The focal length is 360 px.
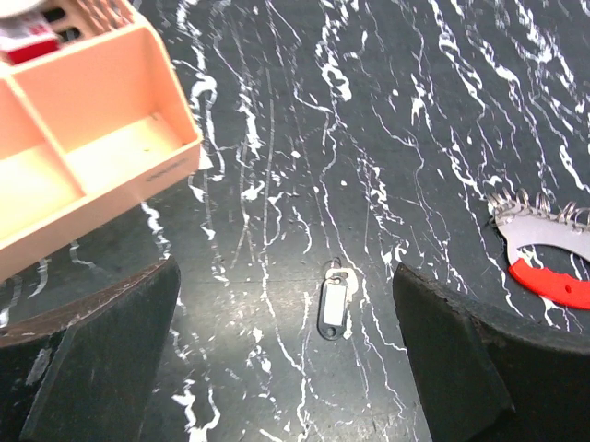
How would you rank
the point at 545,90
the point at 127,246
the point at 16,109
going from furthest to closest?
the point at 545,90, the point at 127,246, the point at 16,109

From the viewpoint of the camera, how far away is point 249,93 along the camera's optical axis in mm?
324

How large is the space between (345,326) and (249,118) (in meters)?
0.191

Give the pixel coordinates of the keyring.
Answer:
(333, 308)

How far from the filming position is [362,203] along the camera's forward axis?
31.3 cm

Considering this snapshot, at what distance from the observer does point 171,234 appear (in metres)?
0.267

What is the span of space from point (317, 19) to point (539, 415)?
398 mm

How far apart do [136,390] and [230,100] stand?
0.858 ft

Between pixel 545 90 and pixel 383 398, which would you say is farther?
pixel 545 90

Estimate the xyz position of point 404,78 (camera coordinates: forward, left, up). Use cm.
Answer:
(37.5, -12.1, 15.1)

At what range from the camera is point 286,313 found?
26.7 cm

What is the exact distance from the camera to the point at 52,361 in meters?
0.070

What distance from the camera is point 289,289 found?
27.3cm

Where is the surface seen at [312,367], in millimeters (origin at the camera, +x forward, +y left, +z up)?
(259, -18, -104)

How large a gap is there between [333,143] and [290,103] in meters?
0.054

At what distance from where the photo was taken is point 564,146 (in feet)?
1.302

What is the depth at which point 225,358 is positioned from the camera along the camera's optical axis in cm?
24.7

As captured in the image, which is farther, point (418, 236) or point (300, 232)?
point (418, 236)
